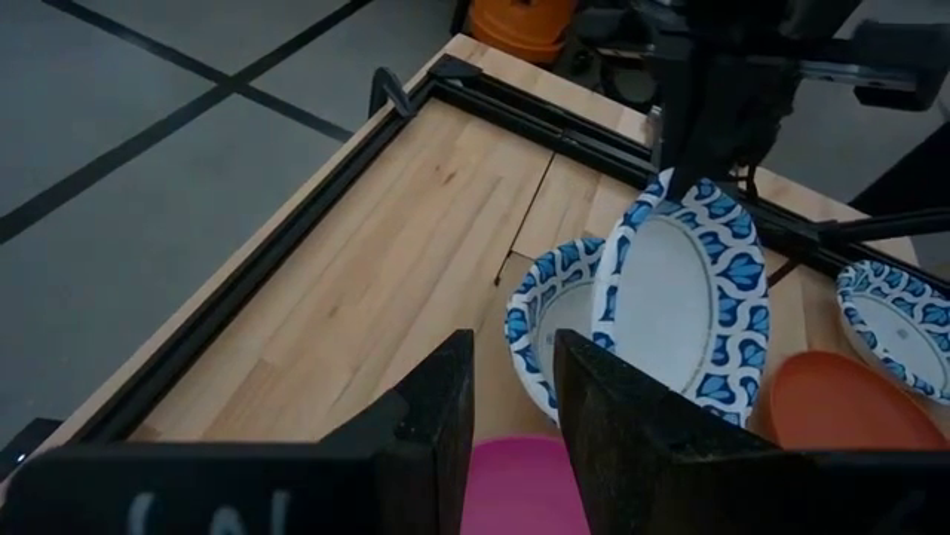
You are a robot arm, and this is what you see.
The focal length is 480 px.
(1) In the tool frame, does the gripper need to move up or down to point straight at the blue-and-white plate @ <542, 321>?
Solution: down
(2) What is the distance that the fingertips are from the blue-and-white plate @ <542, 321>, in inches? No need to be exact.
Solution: 11 in
